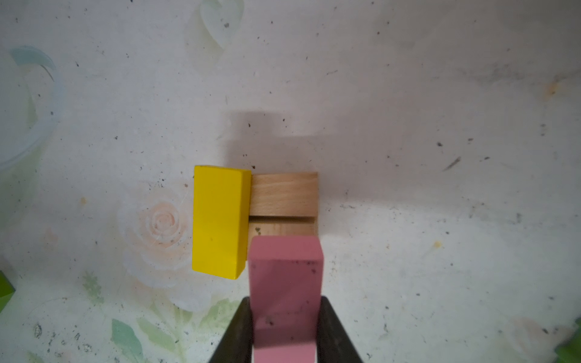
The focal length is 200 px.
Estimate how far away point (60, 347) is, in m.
0.226
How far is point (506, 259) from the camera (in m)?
0.129
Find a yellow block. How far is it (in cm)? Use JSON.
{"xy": [221, 184], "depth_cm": 11.5}
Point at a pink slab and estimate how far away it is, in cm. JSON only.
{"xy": [285, 259], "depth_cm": 7.5}
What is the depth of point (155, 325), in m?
0.194
